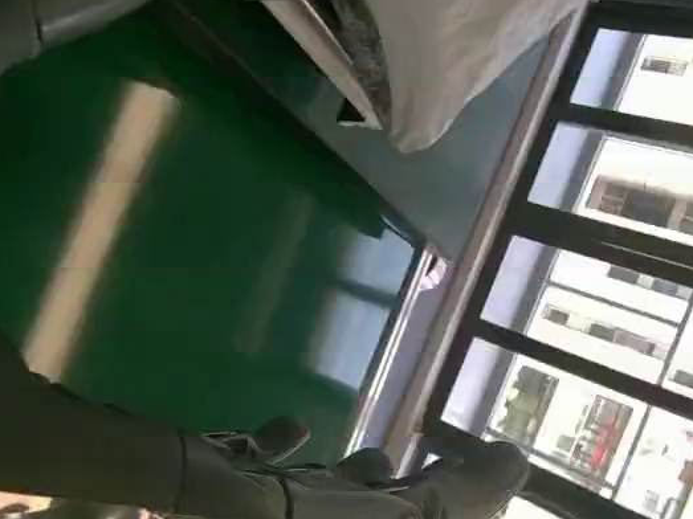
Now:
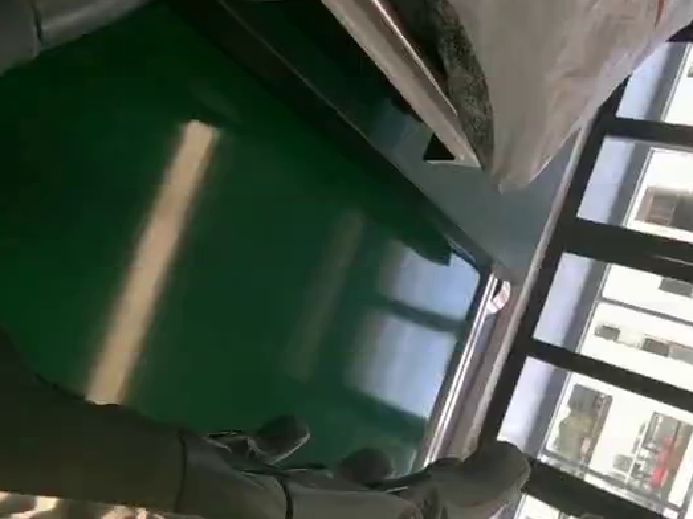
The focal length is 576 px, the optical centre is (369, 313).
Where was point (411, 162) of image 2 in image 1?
[325, 123]
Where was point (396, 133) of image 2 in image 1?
[309, 93]
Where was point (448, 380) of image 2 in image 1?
[379, 354]
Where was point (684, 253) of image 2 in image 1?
[629, 241]
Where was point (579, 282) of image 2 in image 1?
[528, 266]
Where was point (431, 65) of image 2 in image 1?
[326, 14]
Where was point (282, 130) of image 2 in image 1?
[186, 82]
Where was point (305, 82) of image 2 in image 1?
[202, 29]
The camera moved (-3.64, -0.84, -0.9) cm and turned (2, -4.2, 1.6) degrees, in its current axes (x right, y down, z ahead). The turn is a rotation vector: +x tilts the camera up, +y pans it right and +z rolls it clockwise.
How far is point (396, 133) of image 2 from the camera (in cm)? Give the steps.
Match in image 1: (309, 93)
Lens distortion: small
Without the rotation = (309, 93) rotated by (-2, 4.2, -1.6) degrees = (346, 118)
Shift in x = 346 - 396 = -50 px
Pixels from centre = 346 - 369 = -23 px
Depth = (focal length * move right - pixels from centre * move ahead) / shift = (576 * (-3.64) - (-23) * (-0.9)) / (-50) = (-2096.64 - 20.7) / (-50) = -2117.34 / (-50) = 42.3 cm
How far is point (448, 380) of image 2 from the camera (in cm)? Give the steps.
Match in image 1: (379, 354)
Lens distortion: small
Without the rotation = (379, 354) rotated by (-2, 4.2, -1.6) degrees = (423, 374)
Shift in x = 423 - 448 = -25 px
Pixels from centre = 423 - 369 = 54 px
Depth = (focal length * move right - pixels from centre * move ahead) / shift = (576 * (-3.64) - 54 * (-0.9)) / (-25) = (-2096.64 - (-48.6)) / (-25) = -2048.04 / (-25) = 81.9 cm
